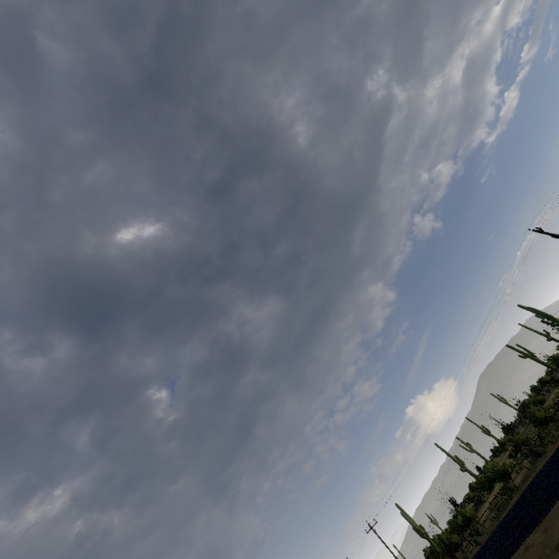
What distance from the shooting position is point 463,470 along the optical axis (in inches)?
2361

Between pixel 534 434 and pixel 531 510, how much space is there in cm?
2013

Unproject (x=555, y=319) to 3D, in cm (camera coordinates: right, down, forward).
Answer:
(4122, 595, 4181)

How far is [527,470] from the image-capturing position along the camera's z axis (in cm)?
2430

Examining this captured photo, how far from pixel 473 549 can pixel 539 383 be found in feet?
131

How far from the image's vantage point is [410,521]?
46.8 meters

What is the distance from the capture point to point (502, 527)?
20.8 m

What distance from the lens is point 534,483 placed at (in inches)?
778

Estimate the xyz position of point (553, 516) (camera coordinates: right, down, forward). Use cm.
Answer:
(1329, 1151, 1357)

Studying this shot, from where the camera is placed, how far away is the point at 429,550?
66.1 metres

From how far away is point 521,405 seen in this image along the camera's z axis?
50312 millimetres

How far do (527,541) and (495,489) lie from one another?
28264 millimetres

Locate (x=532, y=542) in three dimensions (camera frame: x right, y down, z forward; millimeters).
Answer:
(12687, 13213, 14023)

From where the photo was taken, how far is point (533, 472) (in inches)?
883

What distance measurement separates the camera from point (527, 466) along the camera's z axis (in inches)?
999
